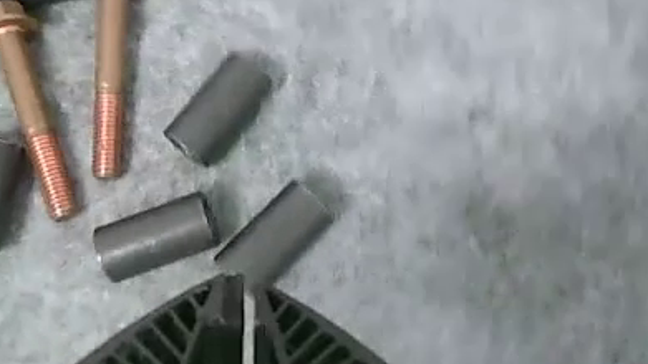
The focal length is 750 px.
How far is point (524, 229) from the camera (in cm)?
22.1
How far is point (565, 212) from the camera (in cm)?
22.1
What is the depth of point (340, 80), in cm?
23.9
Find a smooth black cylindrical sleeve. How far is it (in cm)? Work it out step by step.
Position in the image: (174, 230)
Edges: (98, 258), (213, 217)
Size in pixels = sqrt((213 - 98)**2 + (258 - 217)**2) = 122 px
Physical size ~ 3.5 cm
Distance from the camera = focal length * physical size / size in pixels = 750 * 3.5 / 122 = 21.5 cm
